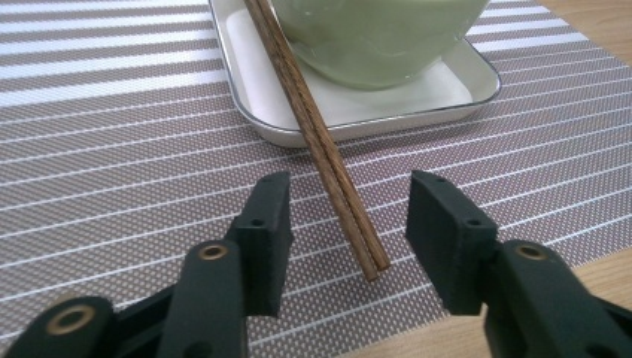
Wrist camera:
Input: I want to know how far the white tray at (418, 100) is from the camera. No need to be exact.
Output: Its depth is about 189 millimeters.
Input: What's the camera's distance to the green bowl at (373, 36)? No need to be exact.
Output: Around 143 millimeters.
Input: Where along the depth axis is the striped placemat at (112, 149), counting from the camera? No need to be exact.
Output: I'd estimate 150 millimeters.
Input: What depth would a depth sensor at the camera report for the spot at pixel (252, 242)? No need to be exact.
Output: Approximately 73 millimeters.
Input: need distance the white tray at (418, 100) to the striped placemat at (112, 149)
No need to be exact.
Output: 163 millimeters
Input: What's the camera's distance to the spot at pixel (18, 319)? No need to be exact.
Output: Somewhere near 105 millimeters.
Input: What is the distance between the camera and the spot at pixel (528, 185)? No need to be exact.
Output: It's about 165 millimeters away.
